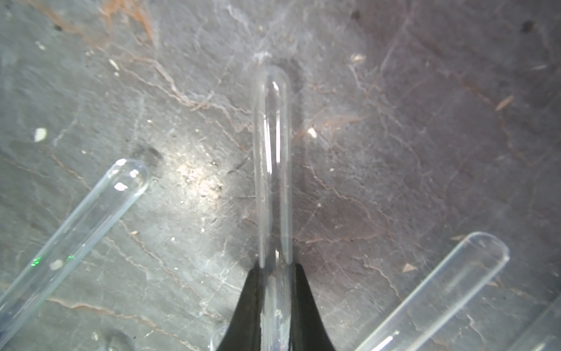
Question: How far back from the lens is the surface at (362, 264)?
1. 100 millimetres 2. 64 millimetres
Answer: 1.

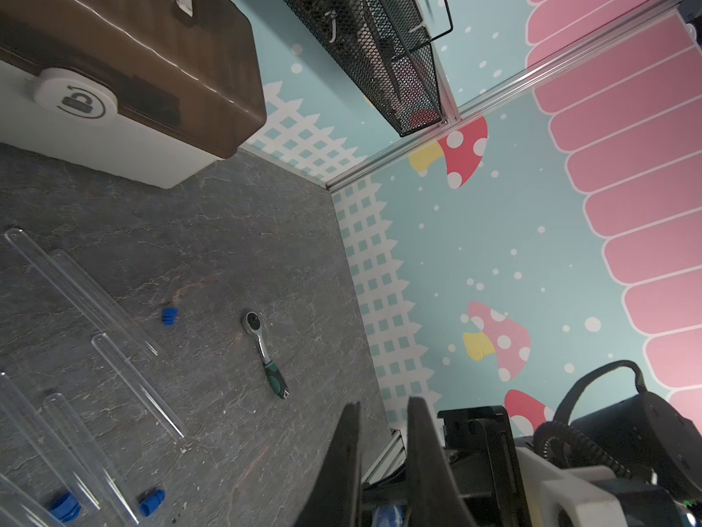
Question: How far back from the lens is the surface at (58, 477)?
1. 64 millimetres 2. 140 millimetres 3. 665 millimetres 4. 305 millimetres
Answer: 4.

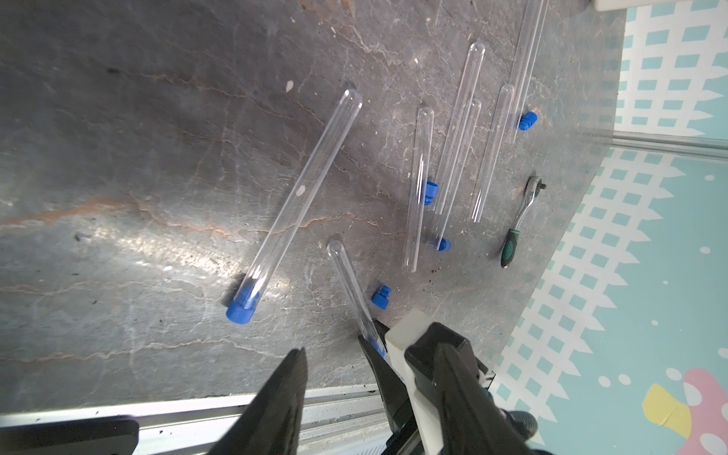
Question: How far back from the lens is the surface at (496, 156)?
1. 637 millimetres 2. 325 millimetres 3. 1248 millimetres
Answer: 2.

